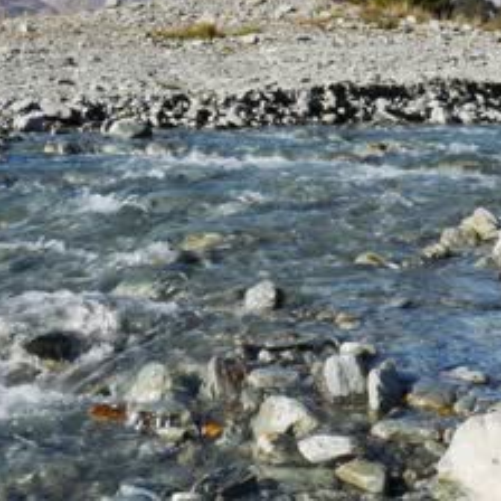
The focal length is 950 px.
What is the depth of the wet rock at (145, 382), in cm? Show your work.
Opposite edges: (125, 393), (171, 393)
Real size ≈ 28.2 cm
Apparent size = 171 - 125 = 46 px
Depth = focal length × real size / apparent size = 950 × 28.2 / 46 = 582.4 cm
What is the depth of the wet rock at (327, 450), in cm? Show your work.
Opposite edges: (299, 452), (355, 441)
Real size ≈ 29.8 cm
Apparent size = √((355 - 299)² + (452 - 441)²) = 57 px
Depth = focal length × real size / apparent size = 950 × 29.8 / 57 = 496.7 cm
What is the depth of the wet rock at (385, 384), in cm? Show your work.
Opposite edges: (385, 360), (385, 413)
Real size ≈ 31.6 cm
Apparent size = 413 - 360 = 53 px
Depth = focal length × real size / apparent size = 950 × 31.6 / 53 = 566.4 cm
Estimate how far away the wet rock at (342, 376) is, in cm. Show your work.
Opposite edges: (341, 352), (341, 398)
Real size ≈ 27.6 cm
Apparent size = 398 - 352 = 46 px
Depth = focal length × real size / apparent size = 950 × 27.6 / 46 = 570.0 cm
